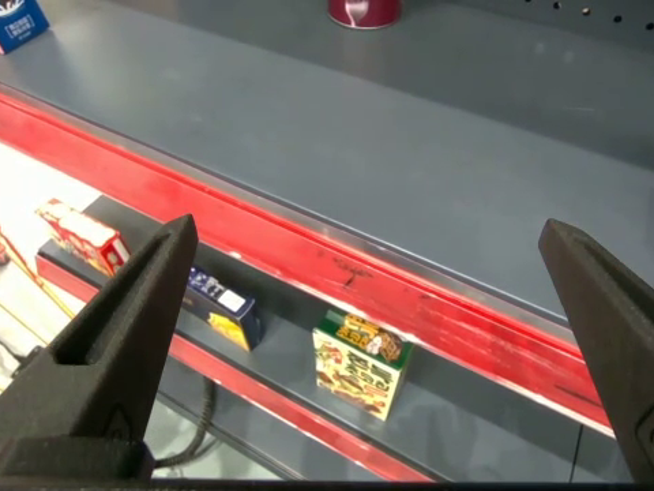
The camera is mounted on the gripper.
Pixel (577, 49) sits 14 in from the camera.
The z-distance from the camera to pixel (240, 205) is 11 in.
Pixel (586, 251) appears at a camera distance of 4 in.
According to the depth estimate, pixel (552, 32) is 15 in from the camera.
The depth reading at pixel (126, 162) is 12 in.
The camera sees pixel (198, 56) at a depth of 14 in.
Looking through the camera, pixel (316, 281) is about 11 in away.
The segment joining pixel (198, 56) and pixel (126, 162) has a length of 5 in.
